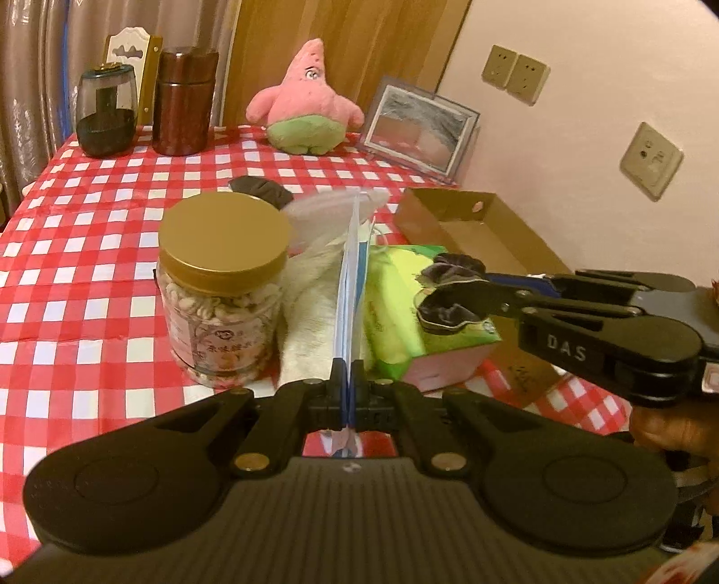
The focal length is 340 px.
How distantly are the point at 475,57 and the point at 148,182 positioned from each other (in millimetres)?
721

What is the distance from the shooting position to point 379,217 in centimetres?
52.1

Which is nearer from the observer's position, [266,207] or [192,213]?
[192,213]

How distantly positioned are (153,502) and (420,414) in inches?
2.53

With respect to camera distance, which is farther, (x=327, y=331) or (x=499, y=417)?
(x=327, y=331)

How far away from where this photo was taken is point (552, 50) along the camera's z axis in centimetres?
41.8

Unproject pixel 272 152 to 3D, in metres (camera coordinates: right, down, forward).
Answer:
(-0.149, -0.252, 0.593)

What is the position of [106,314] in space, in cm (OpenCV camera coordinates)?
(-25.1, 3.0, 27.6)

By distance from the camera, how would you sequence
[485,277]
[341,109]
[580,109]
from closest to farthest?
[485,277], [580,109], [341,109]

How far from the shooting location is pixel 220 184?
1.594ft

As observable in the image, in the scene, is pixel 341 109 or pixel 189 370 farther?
pixel 341 109

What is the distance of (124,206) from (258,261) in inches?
13.52

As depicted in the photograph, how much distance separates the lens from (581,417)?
330 millimetres

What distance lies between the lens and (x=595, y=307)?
121 mm

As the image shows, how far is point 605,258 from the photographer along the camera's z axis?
0.408 meters

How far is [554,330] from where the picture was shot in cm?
12.0

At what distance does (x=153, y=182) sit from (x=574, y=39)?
29.87 inches

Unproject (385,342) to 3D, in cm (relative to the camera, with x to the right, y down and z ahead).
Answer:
(3.0, 4.9, 28.3)

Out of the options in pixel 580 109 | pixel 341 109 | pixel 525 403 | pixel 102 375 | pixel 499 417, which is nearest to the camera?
pixel 499 417

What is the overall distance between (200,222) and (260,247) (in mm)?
49

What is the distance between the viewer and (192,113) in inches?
19.06

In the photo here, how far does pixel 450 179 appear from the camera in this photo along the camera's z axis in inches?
26.17

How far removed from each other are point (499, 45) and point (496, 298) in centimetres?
66.5
